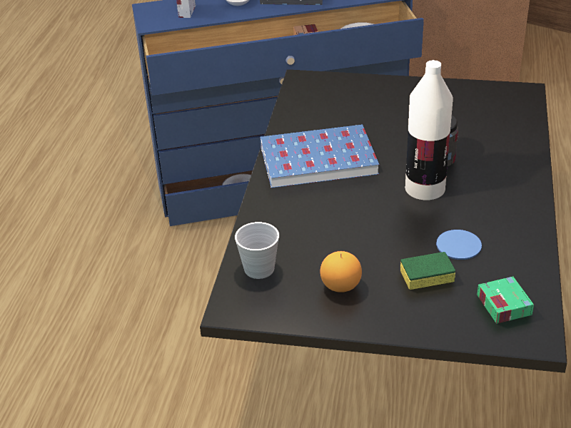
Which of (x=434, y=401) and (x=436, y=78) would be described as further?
(x=434, y=401)

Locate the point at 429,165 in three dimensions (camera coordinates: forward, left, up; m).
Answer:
(2.010, -0.304, 0.102)

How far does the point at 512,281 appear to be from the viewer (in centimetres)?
181.2

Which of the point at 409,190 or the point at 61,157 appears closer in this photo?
the point at 409,190

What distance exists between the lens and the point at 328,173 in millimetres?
2125

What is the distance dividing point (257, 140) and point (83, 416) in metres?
1.14

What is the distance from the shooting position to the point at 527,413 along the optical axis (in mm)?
2691

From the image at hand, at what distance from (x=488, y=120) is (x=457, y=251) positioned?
506 millimetres

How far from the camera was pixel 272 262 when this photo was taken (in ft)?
6.14

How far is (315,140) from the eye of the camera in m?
2.21

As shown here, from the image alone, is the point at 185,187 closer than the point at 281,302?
No

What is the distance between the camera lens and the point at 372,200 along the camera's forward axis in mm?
2071

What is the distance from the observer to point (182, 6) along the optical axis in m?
3.05

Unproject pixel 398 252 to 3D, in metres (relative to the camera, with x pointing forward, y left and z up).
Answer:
(1.932, -0.230, -0.079)

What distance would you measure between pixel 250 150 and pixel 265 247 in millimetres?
1548

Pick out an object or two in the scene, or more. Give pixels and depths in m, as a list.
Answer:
- sponge (427, 270): 1.842 m
- book (318, 155): 2.165 m

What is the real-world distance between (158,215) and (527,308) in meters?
1.94

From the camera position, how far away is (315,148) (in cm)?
219.0
